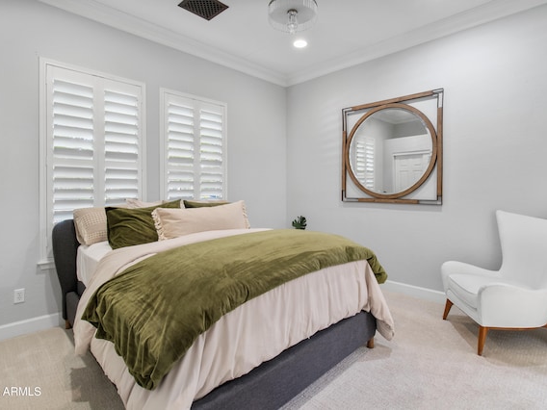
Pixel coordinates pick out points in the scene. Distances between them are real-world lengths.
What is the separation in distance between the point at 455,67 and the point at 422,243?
179 cm

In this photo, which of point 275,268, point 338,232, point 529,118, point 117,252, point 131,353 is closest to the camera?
point 131,353

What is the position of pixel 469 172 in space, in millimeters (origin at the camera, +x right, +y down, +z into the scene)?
(1877, -308, 2927)

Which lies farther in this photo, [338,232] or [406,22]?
[338,232]

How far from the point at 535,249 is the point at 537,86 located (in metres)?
1.37

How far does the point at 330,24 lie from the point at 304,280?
8.46 ft

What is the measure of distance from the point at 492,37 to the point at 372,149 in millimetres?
1477

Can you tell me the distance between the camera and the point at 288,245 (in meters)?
1.90

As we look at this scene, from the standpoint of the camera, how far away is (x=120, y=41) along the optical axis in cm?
299

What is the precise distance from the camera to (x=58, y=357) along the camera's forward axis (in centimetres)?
220

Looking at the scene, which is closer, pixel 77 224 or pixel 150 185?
pixel 77 224

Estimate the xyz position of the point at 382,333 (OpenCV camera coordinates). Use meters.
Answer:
(0.80, 0.94, 2.25)

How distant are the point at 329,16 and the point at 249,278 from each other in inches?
104

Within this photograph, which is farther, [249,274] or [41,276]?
[41,276]

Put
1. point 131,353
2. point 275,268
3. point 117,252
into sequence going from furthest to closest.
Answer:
point 117,252, point 275,268, point 131,353

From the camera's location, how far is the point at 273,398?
5.03ft

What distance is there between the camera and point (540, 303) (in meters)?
2.06

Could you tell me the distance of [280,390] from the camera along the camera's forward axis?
1.57 meters

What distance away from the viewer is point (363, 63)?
366 centimetres

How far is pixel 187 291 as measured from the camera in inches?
52.9

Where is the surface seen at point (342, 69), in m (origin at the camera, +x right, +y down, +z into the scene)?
(0.86, -1.69, 3.87)

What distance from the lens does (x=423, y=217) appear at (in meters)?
3.26

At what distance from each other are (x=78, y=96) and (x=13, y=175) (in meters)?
0.83
